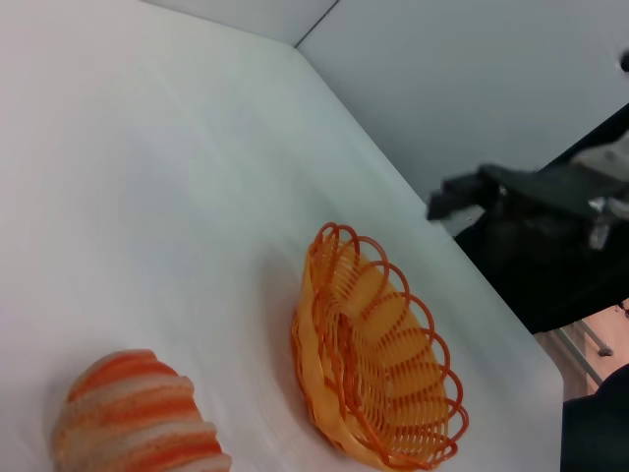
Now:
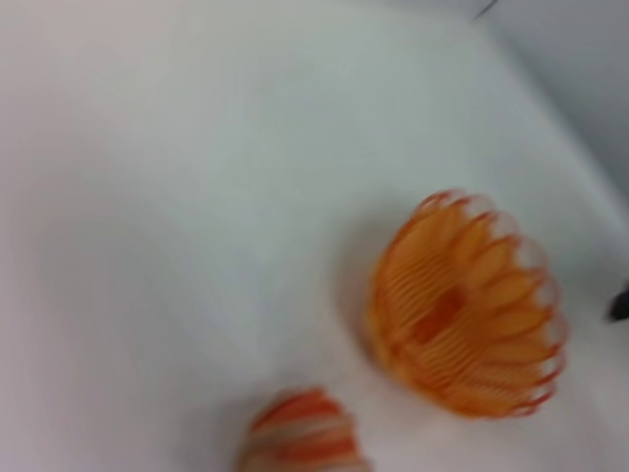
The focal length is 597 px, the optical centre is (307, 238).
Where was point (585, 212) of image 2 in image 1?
[393, 223]
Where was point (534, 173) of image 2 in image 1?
[344, 189]
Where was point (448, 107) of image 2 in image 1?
[258, 128]
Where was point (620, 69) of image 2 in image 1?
[403, 104]
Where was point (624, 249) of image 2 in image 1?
[431, 254]
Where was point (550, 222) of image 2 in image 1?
[365, 229]
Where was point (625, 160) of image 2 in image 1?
[419, 184]
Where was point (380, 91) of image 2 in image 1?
[189, 107]
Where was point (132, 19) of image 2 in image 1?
out of view
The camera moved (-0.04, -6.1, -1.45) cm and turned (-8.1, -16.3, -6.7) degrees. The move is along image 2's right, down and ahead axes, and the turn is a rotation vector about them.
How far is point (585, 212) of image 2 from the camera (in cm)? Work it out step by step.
Match in image 1: (393, 223)
Lens distortion: small
Corrected for the turn = (393, 223) rotated by (8.1, 16.3, 6.7) degrees = (588, 154)
Disparity in y = 154 − 212 = -58 px
Pixels from centre = 154 − 238 = -84 px
Depth = (focal length × move down − pixels from centre × move ahead) ÷ disparity = (597 × (-6.1) − (-84) × (-1.45)) ÷ (-58) = (-3641.7 − 121.8) ÷ (-58) = -3763.5 ÷ (-58) = 64.9 cm
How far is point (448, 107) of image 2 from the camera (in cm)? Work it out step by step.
Match in image 1: (258, 128)
Lens distortion: small
Corrected for the turn = (258, 128) rotated by (8.1, 16.3, 6.7) degrees = (450, 39)
Disparity in y = 39 − 107 = -68 px
Pixels from centre = 39 − 238 = -199 px
Depth = (focal length × move down − pixels from centre × move ahead) ÷ disparity = (597 × (-6.1) − (-199) × (-1.45)) ÷ (-68) = (-3641.7 − 288.55) ÷ (-68) = -3930.25 ÷ (-68) = 57.8 cm
